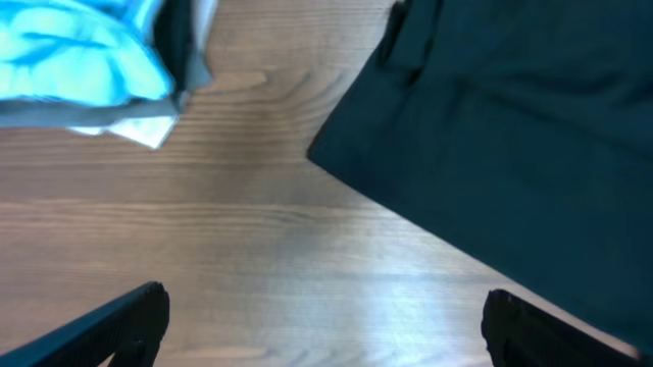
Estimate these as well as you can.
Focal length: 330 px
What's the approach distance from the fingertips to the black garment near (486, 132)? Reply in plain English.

The black garment near (486, 132) lies ahead of the gripper tips, along the gripper axis, by 21.3 centimeters.

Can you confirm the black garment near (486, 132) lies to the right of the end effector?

yes

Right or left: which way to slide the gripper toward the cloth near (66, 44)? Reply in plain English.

The cloth near (66, 44) is positioned to the gripper's left.

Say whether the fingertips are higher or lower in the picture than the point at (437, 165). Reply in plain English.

In the picture, the fingertips appear lower than the point at (437, 165).

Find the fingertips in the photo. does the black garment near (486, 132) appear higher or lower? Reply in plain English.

In the photo, the black garment near (486, 132) appears higher than the fingertips.

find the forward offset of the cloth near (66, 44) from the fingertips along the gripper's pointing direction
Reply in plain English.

Moving straight along its axis, the tool tip reaches the level of the cloth near (66, 44) after 12.7 centimeters.

